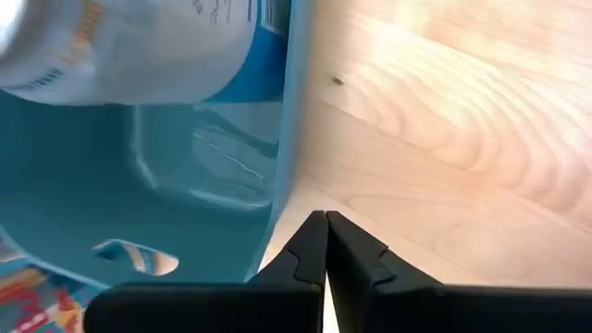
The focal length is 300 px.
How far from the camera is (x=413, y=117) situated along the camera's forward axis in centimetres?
14.8

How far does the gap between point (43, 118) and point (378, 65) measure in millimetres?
173

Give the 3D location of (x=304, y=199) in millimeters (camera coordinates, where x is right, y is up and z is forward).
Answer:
(5, -18, 176)

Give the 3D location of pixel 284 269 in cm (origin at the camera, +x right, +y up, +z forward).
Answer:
(-0.2, -2.1, 6.4)

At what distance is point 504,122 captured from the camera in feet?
0.447

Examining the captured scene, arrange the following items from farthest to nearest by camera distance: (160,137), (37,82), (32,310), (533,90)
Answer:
(160,137)
(32,310)
(533,90)
(37,82)

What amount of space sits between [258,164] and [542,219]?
0.146m

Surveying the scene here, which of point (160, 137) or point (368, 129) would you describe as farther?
point (160, 137)

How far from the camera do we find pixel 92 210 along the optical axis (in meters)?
0.169

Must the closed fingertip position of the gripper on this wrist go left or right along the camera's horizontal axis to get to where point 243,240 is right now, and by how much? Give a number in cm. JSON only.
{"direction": "left", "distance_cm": 3.9}

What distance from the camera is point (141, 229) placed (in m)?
0.169

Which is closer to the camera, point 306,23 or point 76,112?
point 306,23

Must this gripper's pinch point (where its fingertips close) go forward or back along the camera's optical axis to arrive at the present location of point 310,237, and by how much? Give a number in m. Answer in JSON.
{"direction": "back", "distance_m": 0.027}

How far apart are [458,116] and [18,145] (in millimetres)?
214

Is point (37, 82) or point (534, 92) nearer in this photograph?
point (37, 82)

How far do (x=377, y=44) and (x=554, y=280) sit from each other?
5.61 inches

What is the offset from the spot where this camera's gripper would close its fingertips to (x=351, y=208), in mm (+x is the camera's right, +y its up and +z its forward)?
(21, -4, 59)

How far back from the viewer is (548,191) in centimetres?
13.7

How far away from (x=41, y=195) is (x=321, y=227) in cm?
15.5

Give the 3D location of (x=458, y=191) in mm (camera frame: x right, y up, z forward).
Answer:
(81, -11, 149)

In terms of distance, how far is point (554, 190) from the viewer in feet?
0.445

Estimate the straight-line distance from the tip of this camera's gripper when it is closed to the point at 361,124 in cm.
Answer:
6.8

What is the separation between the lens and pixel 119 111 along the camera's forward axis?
18.8 cm

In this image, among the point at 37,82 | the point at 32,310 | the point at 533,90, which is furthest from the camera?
the point at 32,310

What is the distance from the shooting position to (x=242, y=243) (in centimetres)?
16.5

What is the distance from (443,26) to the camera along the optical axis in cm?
13.6

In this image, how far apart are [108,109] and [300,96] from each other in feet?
0.393
